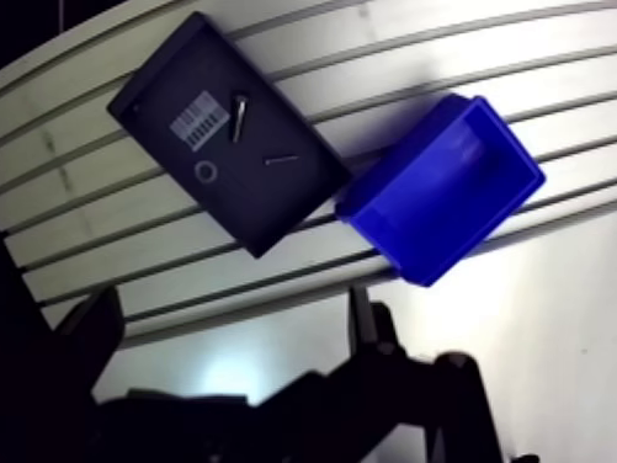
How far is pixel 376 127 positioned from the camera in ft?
1.450

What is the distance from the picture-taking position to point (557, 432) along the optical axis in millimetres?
585

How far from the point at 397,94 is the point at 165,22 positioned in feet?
0.763

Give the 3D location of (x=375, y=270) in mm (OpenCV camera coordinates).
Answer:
(71, 41, 500)

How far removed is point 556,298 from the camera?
0.499 m

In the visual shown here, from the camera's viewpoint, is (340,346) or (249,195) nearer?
(249,195)

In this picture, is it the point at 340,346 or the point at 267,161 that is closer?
the point at 267,161

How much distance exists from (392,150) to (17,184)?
1.353 ft

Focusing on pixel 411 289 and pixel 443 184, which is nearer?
pixel 443 184

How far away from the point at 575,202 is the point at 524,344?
183 millimetres

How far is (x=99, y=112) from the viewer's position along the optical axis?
1.420 ft

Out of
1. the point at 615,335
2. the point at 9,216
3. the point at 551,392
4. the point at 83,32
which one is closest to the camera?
the point at 83,32

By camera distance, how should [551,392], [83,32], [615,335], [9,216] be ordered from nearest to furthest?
[83,32], [9,216], [615,335], [551,392]

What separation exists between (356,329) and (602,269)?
485 millimetres

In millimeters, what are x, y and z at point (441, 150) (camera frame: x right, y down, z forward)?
(131, -80, 450)

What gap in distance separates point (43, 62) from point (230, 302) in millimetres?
334

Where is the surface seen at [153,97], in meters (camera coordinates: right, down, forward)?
(-0.149, -0.129, 0.423)

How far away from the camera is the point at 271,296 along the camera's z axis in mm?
511

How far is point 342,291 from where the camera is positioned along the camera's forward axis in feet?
1.629

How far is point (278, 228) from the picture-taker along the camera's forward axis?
0.463 meters

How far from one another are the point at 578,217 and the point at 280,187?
33.2cm

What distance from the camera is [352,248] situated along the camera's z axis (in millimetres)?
488

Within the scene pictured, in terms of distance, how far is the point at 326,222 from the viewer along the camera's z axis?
18.89 inches
